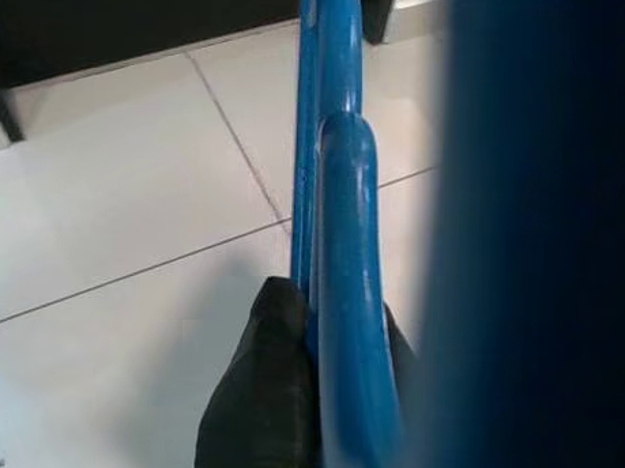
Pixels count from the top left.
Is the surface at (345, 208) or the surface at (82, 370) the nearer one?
surface at (345, 208)
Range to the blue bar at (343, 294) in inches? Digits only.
2.9
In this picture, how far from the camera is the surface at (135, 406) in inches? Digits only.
30.9
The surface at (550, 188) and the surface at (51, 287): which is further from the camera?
surface at (51, 287)
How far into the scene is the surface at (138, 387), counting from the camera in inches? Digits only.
31.4
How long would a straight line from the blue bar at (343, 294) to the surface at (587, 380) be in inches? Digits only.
1.3
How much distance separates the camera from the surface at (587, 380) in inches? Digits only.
3.0
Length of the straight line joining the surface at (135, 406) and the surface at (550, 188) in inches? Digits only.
31.4
